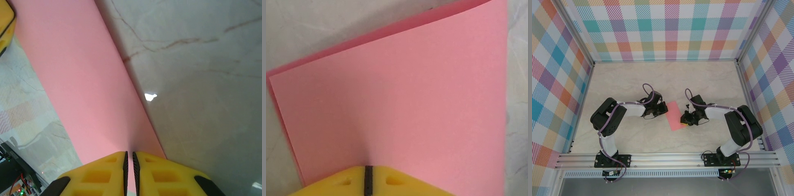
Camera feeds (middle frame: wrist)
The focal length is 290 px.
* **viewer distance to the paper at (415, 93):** 0.098 metres
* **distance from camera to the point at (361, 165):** 0.091 metres
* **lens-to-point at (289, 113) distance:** 0.072 metres
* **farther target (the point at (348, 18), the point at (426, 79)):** the point at (426, 79)
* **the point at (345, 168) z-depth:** 0.088 metres
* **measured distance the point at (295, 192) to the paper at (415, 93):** 0.047 metres
